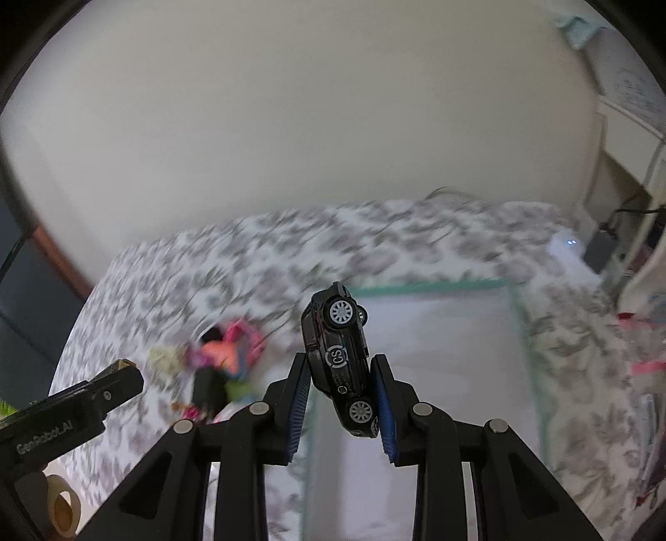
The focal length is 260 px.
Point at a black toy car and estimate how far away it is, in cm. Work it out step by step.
Pixel: (331, 322)
Edge pixels: (309, 364), (367, 358)
Size in pixels = sqrt((367 - 309)^2 + (364 - 358)^2) = 58 px
Real size: about 2.6 cm
Distance = focal length * real size / size in pixels = 260 * 2.6 / 58 = 11.7 cm
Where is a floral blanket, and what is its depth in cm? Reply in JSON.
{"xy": [260, 269], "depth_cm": 41.0}
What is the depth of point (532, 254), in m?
0.32
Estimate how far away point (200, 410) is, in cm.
23.6
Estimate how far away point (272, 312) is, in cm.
35.0
